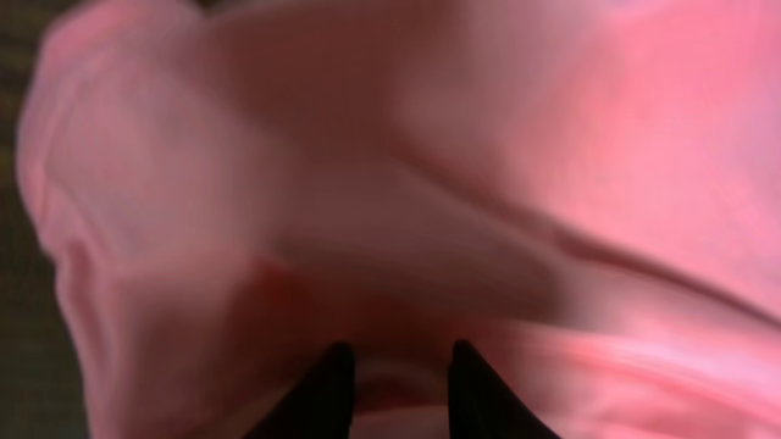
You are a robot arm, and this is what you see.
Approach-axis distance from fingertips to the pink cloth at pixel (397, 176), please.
Roughly 2 cm.
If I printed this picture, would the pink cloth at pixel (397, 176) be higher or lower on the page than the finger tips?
Higher.
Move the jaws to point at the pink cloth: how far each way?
0 cm to the right, 4 cm up.
